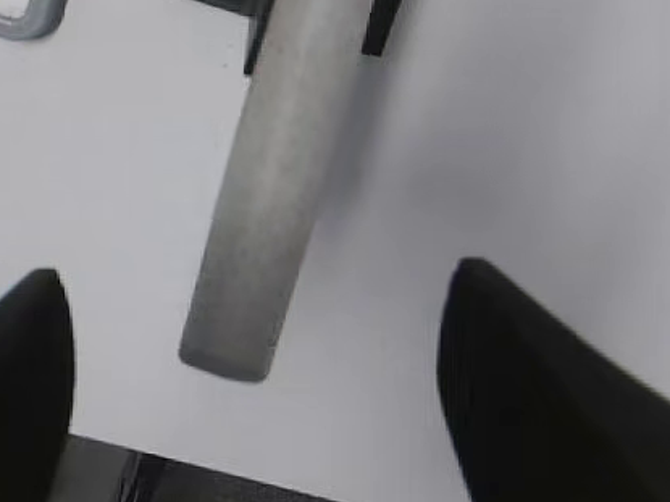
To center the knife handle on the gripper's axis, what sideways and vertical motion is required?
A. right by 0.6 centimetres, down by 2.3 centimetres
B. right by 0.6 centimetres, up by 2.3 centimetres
B
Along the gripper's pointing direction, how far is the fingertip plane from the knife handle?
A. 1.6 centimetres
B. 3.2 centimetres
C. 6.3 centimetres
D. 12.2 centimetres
B
